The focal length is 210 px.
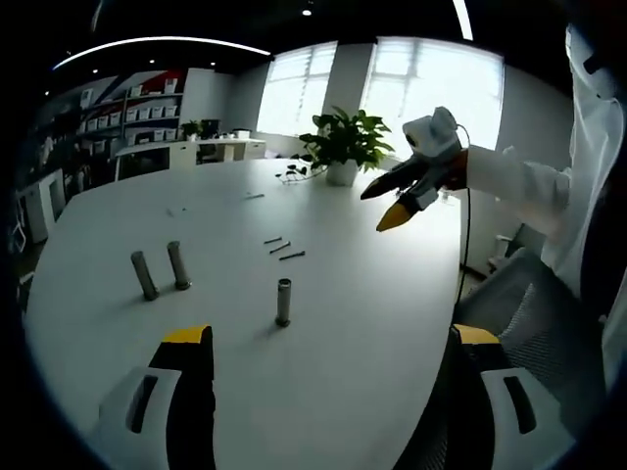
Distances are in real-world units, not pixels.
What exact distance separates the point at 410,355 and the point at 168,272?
35.4 centimetres

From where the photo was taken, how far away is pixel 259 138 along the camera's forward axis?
380.8cm

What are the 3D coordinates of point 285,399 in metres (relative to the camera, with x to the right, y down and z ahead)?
(-0.037, 0.146, 0.146)

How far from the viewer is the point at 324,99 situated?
259.1 cm

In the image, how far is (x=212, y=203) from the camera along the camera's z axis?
0.489 metres

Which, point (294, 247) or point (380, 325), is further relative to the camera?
point (294, 247)

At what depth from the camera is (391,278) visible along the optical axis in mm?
351

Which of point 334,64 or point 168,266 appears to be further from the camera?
point 334,64

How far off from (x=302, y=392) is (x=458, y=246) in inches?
24.20

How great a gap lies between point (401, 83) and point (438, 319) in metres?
2.778

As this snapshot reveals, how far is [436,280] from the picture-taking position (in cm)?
36.9

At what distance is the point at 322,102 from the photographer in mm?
2641

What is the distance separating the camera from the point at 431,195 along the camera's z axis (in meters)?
0.233

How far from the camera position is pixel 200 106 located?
3.616m

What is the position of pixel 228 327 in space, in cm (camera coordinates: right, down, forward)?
(-11.1, 10.0, 20.2)

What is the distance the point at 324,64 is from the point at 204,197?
3.409 m
